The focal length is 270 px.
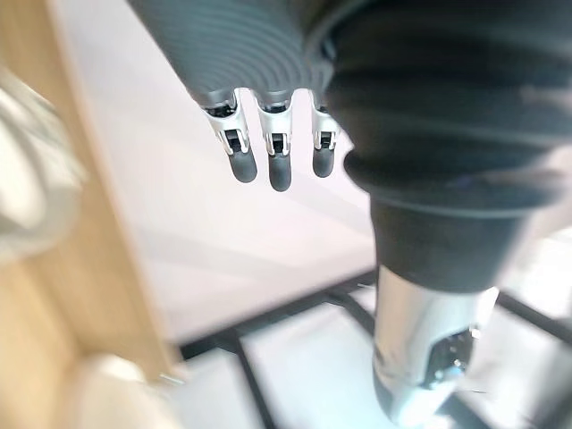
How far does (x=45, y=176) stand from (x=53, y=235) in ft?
0.12

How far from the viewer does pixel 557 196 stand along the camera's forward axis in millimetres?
43

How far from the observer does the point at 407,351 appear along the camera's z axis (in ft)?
0.23

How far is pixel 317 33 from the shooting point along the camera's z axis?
5.1 cm

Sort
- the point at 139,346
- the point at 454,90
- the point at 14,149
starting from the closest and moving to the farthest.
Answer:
the point at 454,90
the point at 14,149
the point at 139,346

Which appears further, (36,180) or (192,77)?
(36,180)

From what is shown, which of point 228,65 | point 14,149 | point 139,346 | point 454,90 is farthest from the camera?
point 139,346

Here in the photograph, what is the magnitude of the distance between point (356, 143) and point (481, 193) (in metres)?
0.03

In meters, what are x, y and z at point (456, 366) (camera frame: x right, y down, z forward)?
(0.038, 0.034, 0.064)

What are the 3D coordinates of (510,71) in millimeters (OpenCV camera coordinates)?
(32, -22, 40)

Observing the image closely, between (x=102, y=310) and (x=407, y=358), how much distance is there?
0.699 feet

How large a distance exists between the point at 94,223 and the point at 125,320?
8.0cm

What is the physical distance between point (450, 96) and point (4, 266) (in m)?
0.23

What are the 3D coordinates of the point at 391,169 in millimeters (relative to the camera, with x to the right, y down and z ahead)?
(19, -10, 53)

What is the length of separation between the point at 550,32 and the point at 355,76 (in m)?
0.03

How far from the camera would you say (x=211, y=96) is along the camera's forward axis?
7.9 cm

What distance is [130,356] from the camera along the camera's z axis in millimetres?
218

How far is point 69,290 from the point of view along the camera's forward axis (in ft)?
0.60

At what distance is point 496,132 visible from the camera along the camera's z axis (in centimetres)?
4.3

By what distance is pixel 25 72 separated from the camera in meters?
0.14

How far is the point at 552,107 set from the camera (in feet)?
0.13

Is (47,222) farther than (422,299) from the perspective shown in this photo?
Yes

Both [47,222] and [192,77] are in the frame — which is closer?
[192,77]
